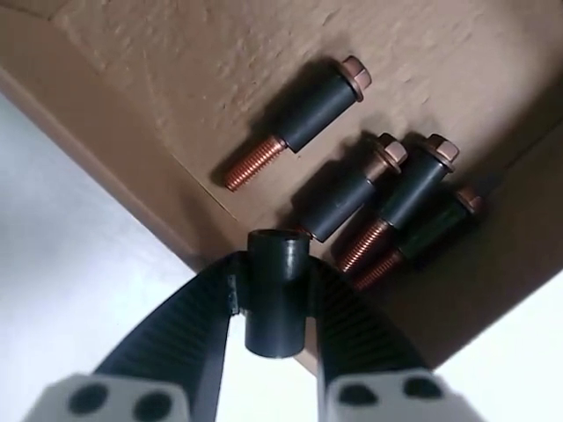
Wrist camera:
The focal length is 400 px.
Input: Let me know the depth of the spot at pixel <43, 297>. Reply in plain English.
Output: About 18.1 centimeters from the camera.
Input: The spot at pixel <43, 297> from the spot at pixel <266, 107>, distance? Reply in plain English.
Output: 13.2 centimeters or so.
Input: Which is the more distant of the spot at pixel <461, 321> and the spot at pixel <234, 149>? Reply in plain English.
Output: The spot at pixel <234, 149>, it's more distant.
